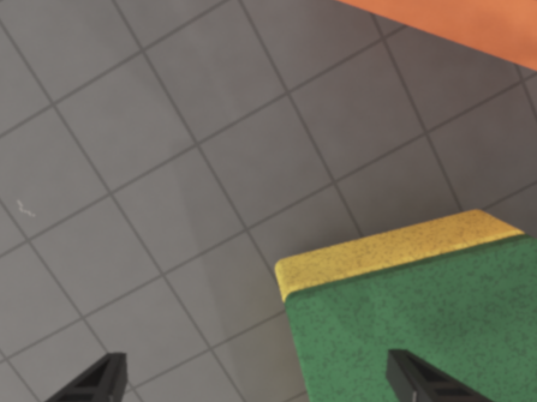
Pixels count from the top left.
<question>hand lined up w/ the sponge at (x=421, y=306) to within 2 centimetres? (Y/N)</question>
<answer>N</answer>
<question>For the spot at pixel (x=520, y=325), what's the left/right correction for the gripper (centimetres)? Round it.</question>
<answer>7 centimetres right</answer>
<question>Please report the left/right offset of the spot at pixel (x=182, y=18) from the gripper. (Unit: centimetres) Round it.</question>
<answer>2 centimetres left</answer>
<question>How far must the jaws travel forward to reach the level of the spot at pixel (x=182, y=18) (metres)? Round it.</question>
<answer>0.04 metres</answer>
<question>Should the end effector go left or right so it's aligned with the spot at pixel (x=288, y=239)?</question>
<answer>Right</answer>
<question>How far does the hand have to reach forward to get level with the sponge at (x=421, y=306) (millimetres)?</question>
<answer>6 millimetres</answer>
